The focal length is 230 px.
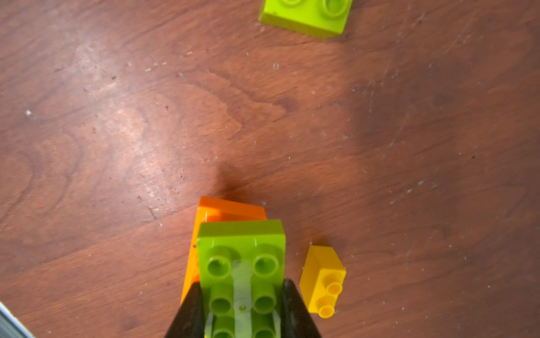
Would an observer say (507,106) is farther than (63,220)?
Yes

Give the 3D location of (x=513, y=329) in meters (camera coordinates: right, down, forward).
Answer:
(0.202, 0.125, 0.222)

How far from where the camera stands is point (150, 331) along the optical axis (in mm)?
159

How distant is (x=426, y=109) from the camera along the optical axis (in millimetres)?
133

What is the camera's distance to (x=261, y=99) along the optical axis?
115mm

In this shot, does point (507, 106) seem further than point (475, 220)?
No

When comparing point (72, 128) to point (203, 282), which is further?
point (72, 128)

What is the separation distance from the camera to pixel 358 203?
14.8 cm

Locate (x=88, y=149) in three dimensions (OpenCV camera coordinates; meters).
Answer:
(-0.093, -0.009, 0.109)

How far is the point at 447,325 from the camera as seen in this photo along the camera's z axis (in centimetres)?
20.6

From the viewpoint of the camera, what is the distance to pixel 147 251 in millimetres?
135

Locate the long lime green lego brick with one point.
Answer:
(240, 282)

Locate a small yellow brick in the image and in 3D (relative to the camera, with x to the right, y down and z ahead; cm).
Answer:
[323, 279], at (2.9, 5.9, 13.9)

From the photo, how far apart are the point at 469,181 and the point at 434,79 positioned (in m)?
0.068

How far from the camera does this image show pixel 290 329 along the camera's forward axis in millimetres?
71

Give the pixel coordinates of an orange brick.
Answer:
[229,208]

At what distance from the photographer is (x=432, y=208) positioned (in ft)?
0.520

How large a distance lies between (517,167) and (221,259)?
7.31 inches

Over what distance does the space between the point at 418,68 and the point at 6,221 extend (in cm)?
23.3
